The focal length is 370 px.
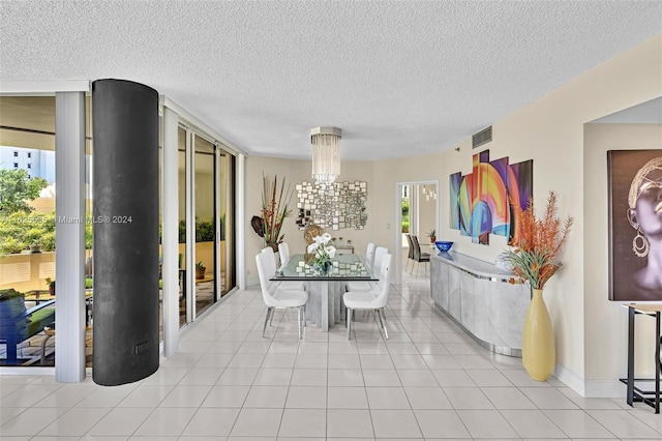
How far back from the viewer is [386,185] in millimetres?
7957

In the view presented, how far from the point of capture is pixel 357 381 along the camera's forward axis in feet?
10.7

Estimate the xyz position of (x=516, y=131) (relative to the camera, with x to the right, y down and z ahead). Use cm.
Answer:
(205, -98, 412)

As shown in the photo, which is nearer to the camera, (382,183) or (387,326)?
(387,326)

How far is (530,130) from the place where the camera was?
3834 mm

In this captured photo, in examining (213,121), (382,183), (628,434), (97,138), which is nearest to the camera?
(628,434)

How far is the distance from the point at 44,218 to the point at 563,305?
469cm

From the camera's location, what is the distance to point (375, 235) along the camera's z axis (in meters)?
8.08

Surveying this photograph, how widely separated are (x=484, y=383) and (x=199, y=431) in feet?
7.65

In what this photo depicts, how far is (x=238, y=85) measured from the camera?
10.8ft

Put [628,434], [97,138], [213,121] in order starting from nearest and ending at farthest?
1. [628,434]
2. [97,138]
3. [213,121]

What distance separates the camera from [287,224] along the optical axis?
26.4ft

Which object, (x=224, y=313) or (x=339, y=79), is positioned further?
(x=224, y=313)

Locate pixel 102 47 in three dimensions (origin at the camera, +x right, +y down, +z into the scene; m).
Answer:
(-1.54, -1.17, 2.52)

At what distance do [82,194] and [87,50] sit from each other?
1306 mm

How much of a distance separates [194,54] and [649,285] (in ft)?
12.8

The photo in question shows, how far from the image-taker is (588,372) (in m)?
3.01

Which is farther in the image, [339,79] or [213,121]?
[213,121]

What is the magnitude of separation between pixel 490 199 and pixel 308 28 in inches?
133

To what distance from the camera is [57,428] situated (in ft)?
8.43

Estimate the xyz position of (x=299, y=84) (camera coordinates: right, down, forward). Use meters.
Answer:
(-0.28, -1.19, 3.27)

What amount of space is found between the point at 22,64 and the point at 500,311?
4.71 meters

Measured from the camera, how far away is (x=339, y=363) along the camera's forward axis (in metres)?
3.65
